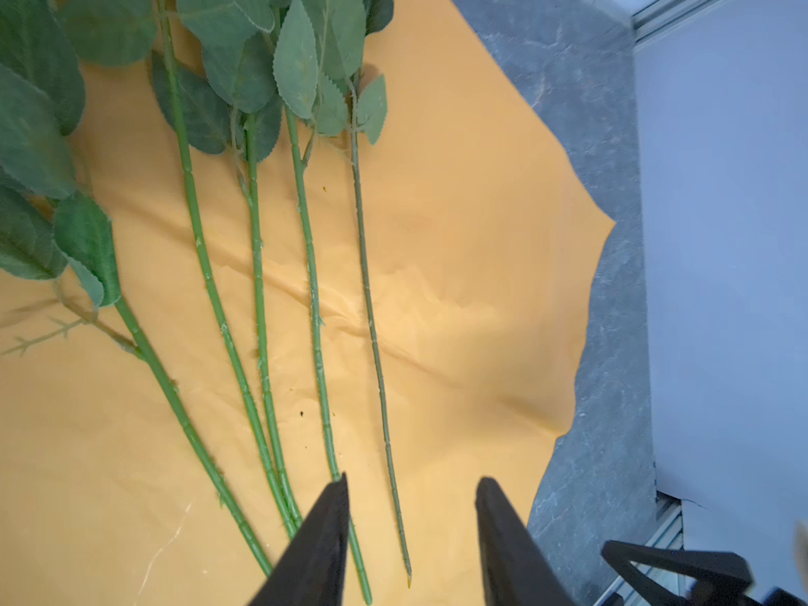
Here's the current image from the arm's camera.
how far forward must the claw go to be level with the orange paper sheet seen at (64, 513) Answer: 0.051 metres
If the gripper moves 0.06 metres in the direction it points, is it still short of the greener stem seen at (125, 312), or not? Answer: Yep
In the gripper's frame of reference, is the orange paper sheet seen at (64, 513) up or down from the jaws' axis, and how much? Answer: 0.076 metres down
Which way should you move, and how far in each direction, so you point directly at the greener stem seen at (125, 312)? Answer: 0.144 metres to the left, 0.002 metres up
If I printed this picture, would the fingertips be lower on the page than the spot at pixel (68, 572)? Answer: Nope
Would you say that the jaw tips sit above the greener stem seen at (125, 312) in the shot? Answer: Nope
